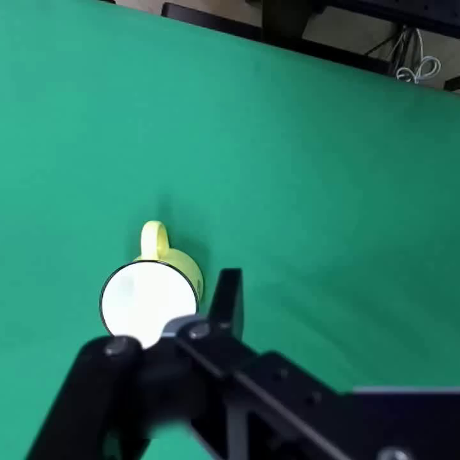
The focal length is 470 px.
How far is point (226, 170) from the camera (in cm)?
51.9
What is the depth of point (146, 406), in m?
0.110
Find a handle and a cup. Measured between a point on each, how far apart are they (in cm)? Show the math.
Handle: at (154, 245), depth ≈ 46.1 cm
Cup: at (154, 286), depth ≈ 45.7 cm
Difference across the image ≈ 4.0 cm
Depth difference = 46.1 − 45.7 = 0.4 cm
Total distance = √(difference across the image² + depth difference²) = √(4.0² + 0.4²) = 4.0 cm
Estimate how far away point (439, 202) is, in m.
0.537
